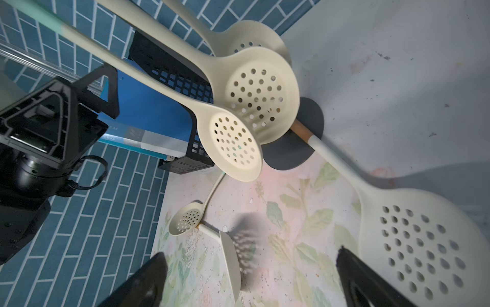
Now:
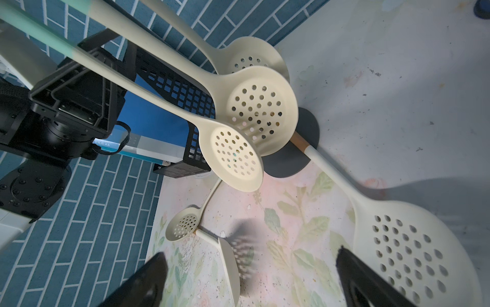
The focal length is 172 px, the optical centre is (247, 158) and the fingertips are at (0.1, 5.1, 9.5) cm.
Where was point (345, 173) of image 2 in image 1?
[351, 163]
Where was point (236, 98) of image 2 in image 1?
[235, 83]
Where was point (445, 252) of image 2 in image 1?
[463, 243]
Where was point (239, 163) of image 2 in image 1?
[238, 152]
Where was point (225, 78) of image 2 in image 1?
[222, 61]
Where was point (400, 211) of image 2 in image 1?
[411, 201]
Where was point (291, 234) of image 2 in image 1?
[294, 228]
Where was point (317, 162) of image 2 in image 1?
[321, 152]
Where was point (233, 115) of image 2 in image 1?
[232, 101]
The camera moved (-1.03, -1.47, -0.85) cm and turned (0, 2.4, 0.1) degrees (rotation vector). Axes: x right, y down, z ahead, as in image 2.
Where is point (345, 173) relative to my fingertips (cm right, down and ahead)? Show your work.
In image 1: (351, 163)
Lens distortion: small
Corrected for the turn = (351, 163) rotated by (0, -2.4, -0.1) degrees = (341, 163)
Disparity in y = 163 - 173 = -10 px
Pixels from centre = 163 - 158 = 5 px
Depth = (focal length × move down - pixels from centre × move ahead) / disparity = (172 × (-1.47) - 5 × (-0.85)) / (-10) = (-252.84 - (-4.25)) / (-10) = -248.59 / (-10) = 24.9 cm
Right of the camera ≈ 14.2 cm
Down from the camera ≈ 2.0 cm
Offset = (right, down, depth) - fingertips = (14.2, 2.0, 24.9) - (0.1, 5.1, 9.5) = (14.1, -3.1, 15.4) cm
If I closed now, would that point be between the fingertips? no
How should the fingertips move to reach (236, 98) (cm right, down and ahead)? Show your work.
In image 1: (235, 83)
Lens distortion: small
Corrected for the turn = (235, 83) rotated by (0, -2.4, -0.1) degrees = (228, 83)
Disparity in y = 83 - 98 = -15 px
Pixels from centre = 83 - 158 = -75 px
Depth = (focal length × move down - pixels from centre × move ahead) / disparity = (172 × (-1.47) - (-75) × (-0.85)) / (-15) = (-252.84 - 63.75) / (-15) = -316.59 / (-15) = 21.1 cm
Right of the camera ≈ -1.3 cm
Down from the camera ≈ -6.9 cm
Offset = (right, down, depth) - fingertips = (-1.3, -6.9, 21.1) - (0.1, 5.1, 9.5) = (-1.4, -12.0, 11.6) cm
If I closed now, would that point be between the fingertips? no
